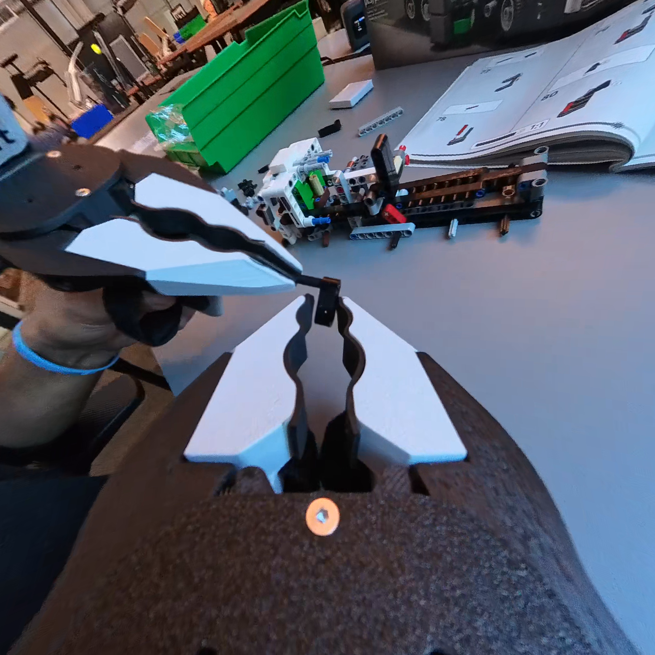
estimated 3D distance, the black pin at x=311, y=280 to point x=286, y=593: 4.4 inches.
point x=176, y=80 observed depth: 52.0 inches.
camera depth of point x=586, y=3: 9.7 inches.
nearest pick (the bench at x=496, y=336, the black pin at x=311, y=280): The black pin.
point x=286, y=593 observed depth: 1.6 inches.
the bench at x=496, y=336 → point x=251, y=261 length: 5.4 inches.
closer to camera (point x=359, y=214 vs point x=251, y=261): Point x=251, y=261.
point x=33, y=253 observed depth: 4.8 inches.
